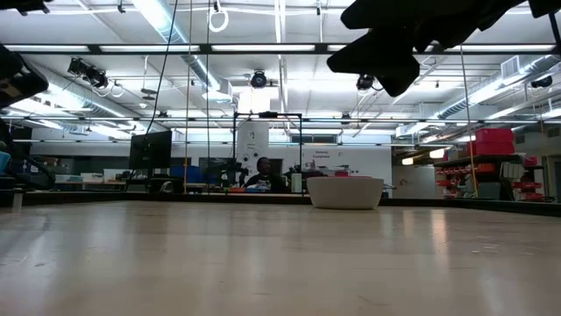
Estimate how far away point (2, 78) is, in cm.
25.8
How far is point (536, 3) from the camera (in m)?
0.252
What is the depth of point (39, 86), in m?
0.277
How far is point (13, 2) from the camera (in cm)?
23.3
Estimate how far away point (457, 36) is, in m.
0.217
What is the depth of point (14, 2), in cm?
23.3
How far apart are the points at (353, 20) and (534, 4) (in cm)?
20.5
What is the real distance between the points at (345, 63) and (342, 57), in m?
0.006
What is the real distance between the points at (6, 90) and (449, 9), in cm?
37.6
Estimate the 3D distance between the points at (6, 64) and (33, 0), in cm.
5.8
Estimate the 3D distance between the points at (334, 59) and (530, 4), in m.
0.197
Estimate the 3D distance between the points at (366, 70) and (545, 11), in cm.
17.5
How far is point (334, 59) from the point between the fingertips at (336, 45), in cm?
2.1
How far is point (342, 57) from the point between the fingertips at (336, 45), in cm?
2.4
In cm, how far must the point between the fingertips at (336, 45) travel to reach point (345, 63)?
2.4
